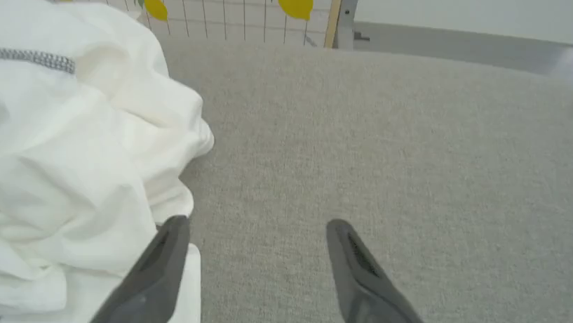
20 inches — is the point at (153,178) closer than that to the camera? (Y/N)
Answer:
Y
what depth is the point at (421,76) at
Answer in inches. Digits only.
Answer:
14.2
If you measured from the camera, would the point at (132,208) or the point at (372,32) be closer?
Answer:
point at (132,208)
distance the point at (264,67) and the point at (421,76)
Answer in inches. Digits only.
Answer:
6.0
